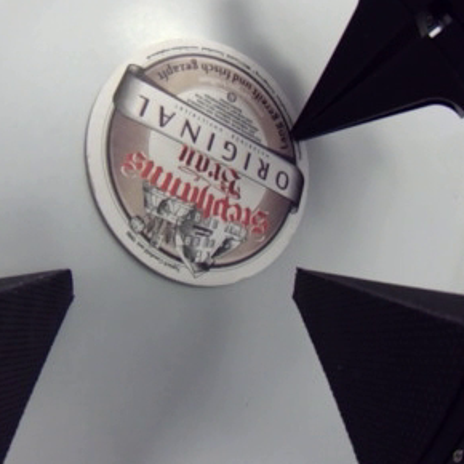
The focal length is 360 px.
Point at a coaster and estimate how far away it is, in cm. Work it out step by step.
Pixel: (196, 178)
Edges: (155, 46), (233, 282)
Size in pixels = sqrt((233 - 155)^2 + (282 - 46)^2) = 249 px
Physical size: about 10.0 cm
Distance from the camera = focal length * physical size / size in pixels = 360 * 10.0 / 249 = 14.5 cm
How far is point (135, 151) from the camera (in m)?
0.131
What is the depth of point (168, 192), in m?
0.135
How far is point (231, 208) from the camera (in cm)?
14.5
